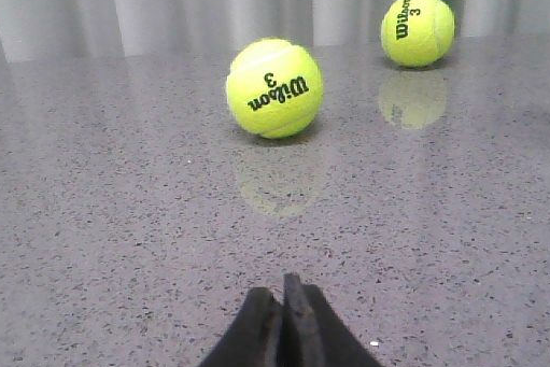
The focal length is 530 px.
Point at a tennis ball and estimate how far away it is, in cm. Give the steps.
Location: (273, 87)
Edge pixels: (274, 38), (274, 138)
Size in the image = 138 - 38 = 100 px
Real size ≈ 6.8 cm
Depth = focal length × real size / size in the image = 530 × 6.8 / 100 = 36.0 cm
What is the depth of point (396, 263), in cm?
24.1
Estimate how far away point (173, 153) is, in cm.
37.0
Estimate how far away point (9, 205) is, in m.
0.315
